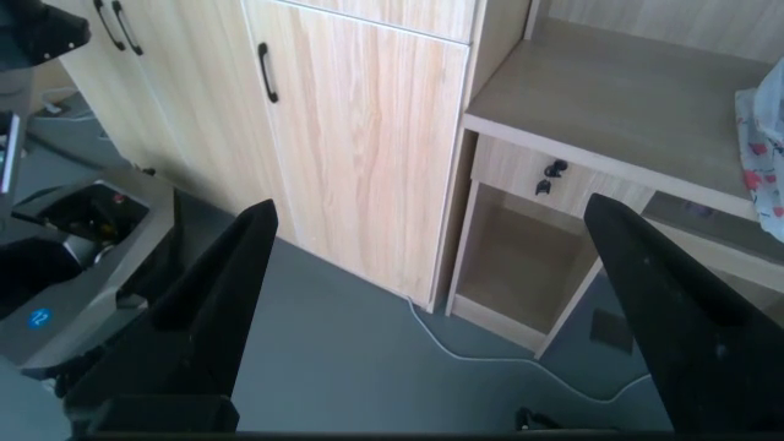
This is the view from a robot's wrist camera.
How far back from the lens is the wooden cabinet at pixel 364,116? 76 centimetres.
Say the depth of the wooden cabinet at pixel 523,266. 113 centimetres.
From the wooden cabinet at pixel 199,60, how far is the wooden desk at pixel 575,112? 77 centimetres.
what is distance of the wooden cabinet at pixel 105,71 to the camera 107 centimetres.
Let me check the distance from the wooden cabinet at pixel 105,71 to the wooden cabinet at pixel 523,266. 125 centimetres.
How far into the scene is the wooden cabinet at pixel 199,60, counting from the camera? 87 centimetres.
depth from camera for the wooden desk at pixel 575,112 67 centimetres.
